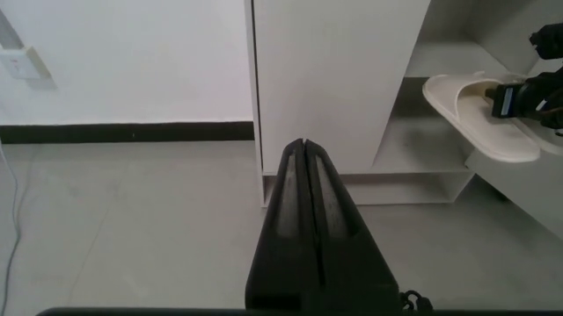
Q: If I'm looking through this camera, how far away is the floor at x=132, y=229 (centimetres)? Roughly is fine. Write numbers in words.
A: Fifty-six centimetres
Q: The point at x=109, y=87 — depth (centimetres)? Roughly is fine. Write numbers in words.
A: Sixty centimetres
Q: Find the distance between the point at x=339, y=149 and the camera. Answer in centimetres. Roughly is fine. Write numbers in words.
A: Forty-seven centimetres
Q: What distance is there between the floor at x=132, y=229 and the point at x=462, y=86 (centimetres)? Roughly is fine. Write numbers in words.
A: Sixty centimetres
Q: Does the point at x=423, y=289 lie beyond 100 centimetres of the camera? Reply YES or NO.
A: NO
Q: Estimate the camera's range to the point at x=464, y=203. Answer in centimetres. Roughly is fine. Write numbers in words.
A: Sixty-two centimetres
